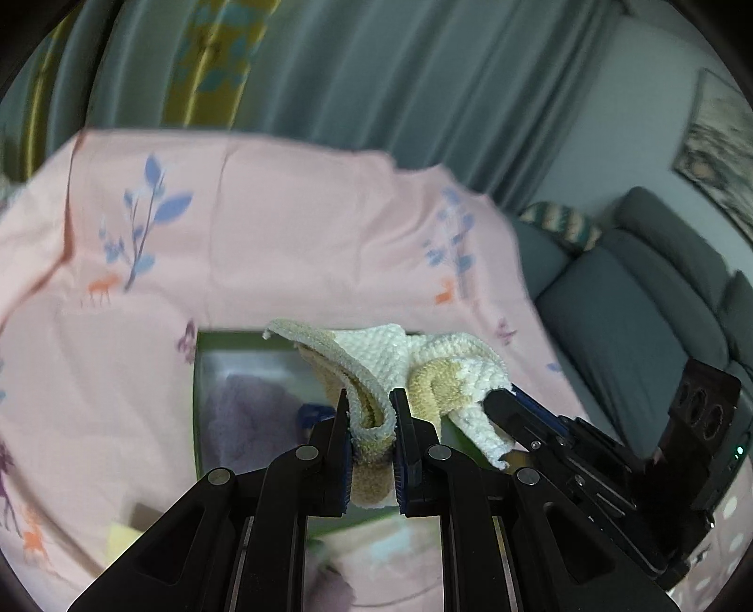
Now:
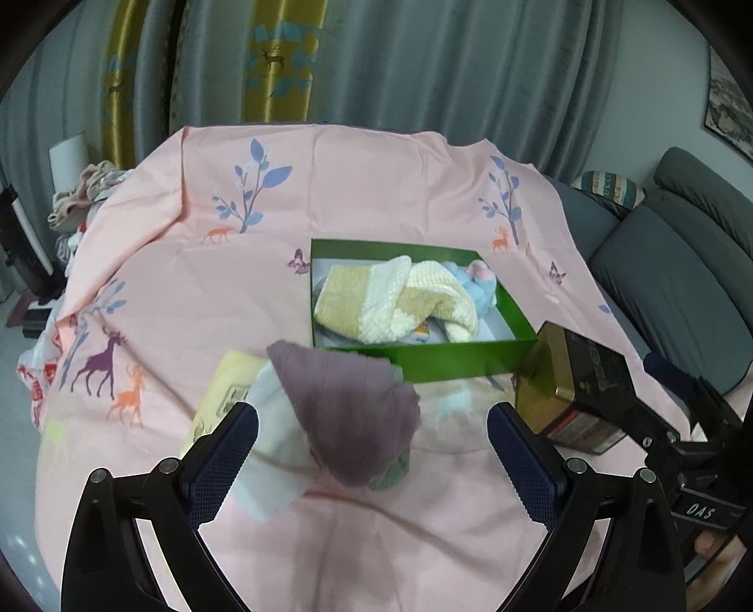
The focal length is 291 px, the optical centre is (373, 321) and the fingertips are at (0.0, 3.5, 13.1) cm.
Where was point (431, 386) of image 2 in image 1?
[363, 529]
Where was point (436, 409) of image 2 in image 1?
[370, 557]
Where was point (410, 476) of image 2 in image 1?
out of view
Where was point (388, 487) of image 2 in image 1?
out of view
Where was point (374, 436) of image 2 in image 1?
out of view
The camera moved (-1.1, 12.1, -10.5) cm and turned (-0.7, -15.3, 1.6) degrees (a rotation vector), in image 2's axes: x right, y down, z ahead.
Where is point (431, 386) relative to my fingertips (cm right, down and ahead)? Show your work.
Match in image 1: (363, 529)
Lens distortion: too large to triangulate
Depth by eye ~ 32.9 cm
Right of the camera ~ 6.8 cm
Down from the camera ~ 7.6 cm
From the fingertips = (right, down, depth) - fingertips = (6.8, 7.6, 32.9) - (0.0, 3.5, 13.1) = (6.8, 4.1, 19.8) cm
Between the fingers? no
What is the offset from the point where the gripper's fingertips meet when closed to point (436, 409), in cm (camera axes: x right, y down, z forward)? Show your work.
Match in image 1: (370, 557)
Lens distortion: too large to triangulate
Depth by eye ~ 30.7 cm
Right of the camera ~ 6.9 cm
Down from the camera ~ 9.8 cm
From the fingertips = (right, down, depth) - fingertips = (6.9, 9.8, 30.7) - (0.0, 3.5, 13.1) = (6.9, 6.3, 17.6) cm
Between the fingers? no
